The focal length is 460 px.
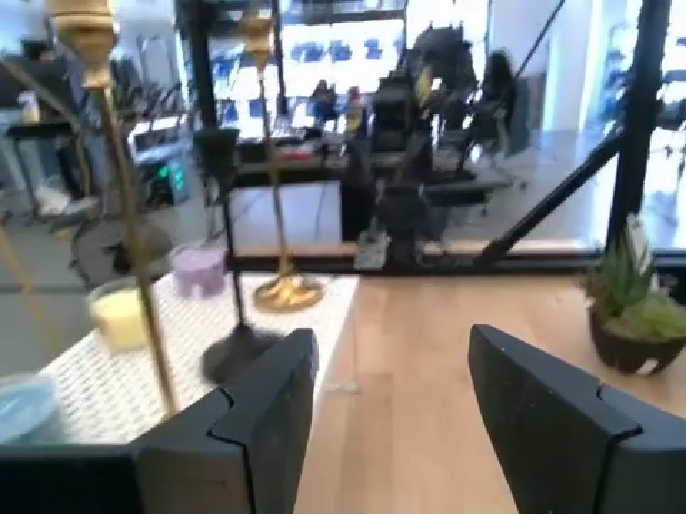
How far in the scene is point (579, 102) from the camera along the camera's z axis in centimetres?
440.7

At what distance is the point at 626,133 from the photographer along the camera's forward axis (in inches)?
27.89

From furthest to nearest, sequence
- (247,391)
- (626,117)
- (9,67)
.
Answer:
(9,67), (626,117), (247,391)

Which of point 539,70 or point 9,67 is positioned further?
point 539,70

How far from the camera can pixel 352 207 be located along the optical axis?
119.9 cm

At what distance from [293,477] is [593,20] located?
5.129 meters

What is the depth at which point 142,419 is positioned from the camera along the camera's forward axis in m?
0.294

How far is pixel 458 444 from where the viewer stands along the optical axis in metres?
0.442

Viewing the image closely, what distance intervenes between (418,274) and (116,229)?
240.7 centimetres

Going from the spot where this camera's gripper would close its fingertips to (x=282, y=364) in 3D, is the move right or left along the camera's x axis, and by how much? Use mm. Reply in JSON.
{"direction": "left", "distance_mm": 22}

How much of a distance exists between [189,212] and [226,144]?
4503 millimetres

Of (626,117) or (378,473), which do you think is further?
(626,117)

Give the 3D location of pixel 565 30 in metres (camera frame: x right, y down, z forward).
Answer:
(2.041, -2.081, 4.223)

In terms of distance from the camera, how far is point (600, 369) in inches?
21.19

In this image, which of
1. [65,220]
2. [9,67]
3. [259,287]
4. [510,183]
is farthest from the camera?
[65,220]

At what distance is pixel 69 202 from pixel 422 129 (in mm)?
4666

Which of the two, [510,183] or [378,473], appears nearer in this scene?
[378,473]

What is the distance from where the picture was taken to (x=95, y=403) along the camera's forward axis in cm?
31.0

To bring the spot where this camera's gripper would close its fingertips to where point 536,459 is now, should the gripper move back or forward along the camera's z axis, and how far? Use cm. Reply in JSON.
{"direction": "back", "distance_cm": 3.3}

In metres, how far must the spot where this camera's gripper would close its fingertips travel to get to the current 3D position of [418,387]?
0.446

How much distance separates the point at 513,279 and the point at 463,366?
11.26 inches

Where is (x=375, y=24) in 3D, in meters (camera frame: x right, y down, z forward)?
(0.230, -1.663, 3.315)

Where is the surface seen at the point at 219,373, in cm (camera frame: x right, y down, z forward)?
(-8.7, 8.2, 32.5)

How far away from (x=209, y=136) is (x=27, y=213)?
200.62 inches

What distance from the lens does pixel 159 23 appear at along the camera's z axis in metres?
4.937

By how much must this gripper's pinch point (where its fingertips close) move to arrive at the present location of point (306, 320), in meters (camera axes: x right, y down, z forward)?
(-0.043, 0.036, 0.297)

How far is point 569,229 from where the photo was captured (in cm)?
90.1
